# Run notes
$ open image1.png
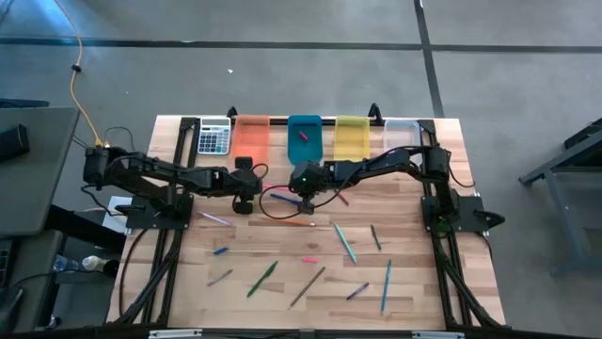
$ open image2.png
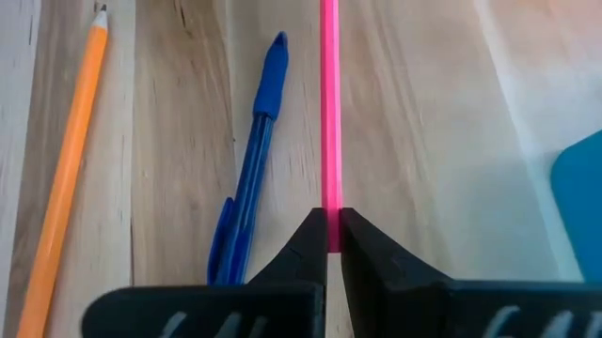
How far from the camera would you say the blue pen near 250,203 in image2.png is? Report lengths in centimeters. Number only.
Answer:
12.4
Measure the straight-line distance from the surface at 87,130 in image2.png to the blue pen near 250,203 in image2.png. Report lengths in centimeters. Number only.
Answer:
8.0
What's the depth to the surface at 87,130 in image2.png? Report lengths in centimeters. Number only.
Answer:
13.2
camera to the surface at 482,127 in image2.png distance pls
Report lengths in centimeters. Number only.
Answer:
14.6
